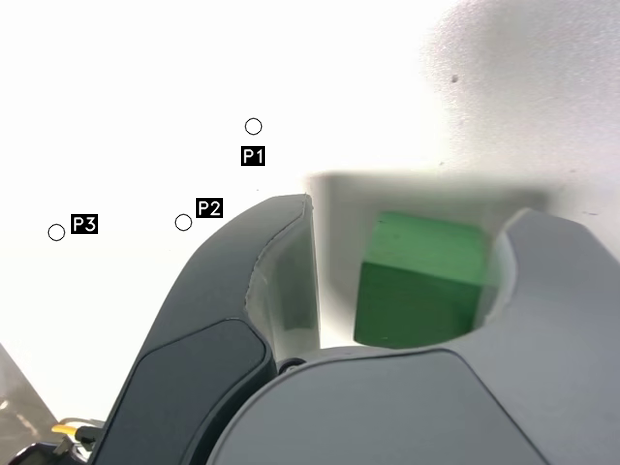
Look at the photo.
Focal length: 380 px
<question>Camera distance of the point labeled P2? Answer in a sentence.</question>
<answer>It's about 20.1 centimetres away.</answer>
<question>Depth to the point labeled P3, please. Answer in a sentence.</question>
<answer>I'd estimate 24.6 centimetres.</answer>
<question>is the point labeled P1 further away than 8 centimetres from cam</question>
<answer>yes</answer>
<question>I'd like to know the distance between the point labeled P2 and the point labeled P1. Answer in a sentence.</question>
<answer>I get 7.2 centimetres.</answer>
